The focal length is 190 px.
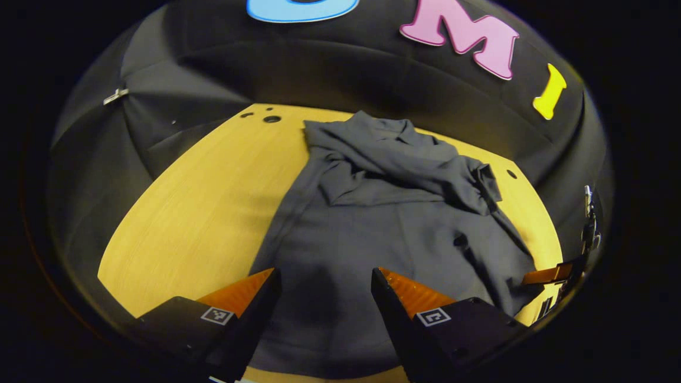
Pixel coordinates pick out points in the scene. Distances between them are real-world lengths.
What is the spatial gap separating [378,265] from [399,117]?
50.8cm

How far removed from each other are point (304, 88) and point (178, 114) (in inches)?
18.48

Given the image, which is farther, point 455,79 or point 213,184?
point 455,79

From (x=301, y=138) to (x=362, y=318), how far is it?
39.9cm

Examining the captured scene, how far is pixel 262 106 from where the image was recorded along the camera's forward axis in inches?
21.60

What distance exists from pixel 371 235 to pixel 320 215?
0.249ft

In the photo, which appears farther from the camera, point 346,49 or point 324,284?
point 346,49

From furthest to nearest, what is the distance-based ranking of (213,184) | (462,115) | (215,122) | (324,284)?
(215,122), (462,115), (213,184), (324,284)

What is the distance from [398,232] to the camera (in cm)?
24.7

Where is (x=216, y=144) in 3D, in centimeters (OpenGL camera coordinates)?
(-28.3, 12.2, -35.4)

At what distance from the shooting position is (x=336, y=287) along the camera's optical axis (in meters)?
0.183

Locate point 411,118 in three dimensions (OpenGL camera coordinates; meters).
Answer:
(0.228, 0.258, -0.528)

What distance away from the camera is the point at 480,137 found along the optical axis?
0.517m

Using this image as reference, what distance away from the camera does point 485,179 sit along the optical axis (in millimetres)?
316

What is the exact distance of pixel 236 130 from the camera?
413 mm

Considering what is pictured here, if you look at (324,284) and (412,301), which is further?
(324,284)

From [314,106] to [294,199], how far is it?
0.426m

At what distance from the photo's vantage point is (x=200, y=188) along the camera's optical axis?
25.7cm

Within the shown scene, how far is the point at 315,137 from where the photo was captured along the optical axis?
332mm

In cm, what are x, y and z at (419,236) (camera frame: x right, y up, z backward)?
(11.2, -7.2, -24.3)

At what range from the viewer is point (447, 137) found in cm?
56.0

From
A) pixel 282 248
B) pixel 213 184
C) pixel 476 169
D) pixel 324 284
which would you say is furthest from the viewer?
pixel 476 169

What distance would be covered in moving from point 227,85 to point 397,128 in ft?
1.914
